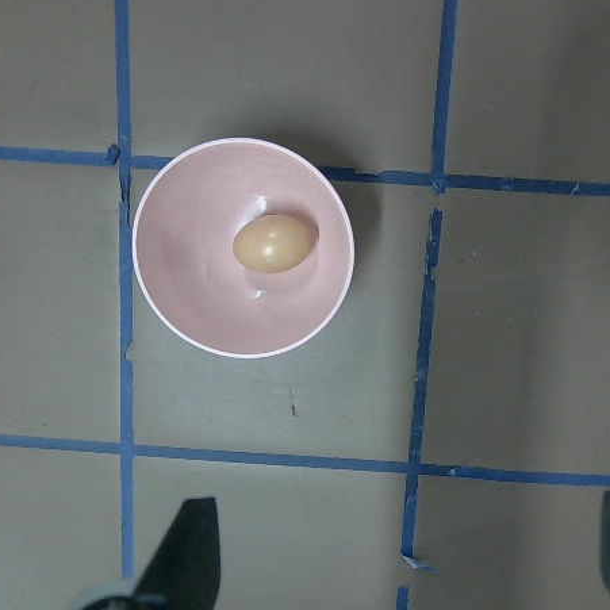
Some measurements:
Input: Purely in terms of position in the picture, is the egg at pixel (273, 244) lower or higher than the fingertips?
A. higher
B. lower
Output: A
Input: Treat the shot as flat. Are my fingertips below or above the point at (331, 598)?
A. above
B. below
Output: A
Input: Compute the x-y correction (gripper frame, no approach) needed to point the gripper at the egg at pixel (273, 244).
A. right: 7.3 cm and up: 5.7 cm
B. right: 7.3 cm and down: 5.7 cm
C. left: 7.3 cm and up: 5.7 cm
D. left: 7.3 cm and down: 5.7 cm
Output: C
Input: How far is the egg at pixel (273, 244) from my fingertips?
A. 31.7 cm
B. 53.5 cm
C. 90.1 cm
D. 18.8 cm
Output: A
